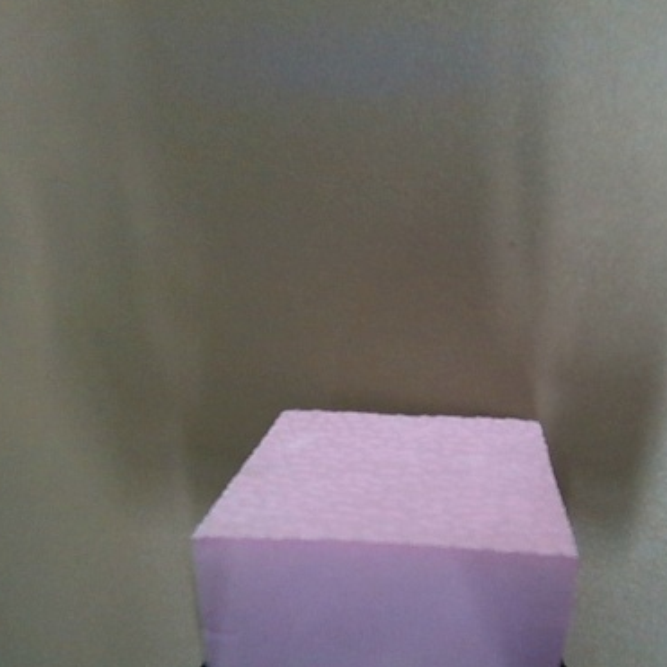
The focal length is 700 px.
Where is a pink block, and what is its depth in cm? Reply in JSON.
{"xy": [387, 560], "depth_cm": 10.3}
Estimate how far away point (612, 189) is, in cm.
14.4
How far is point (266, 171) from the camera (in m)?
0.156
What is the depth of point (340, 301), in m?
0.161
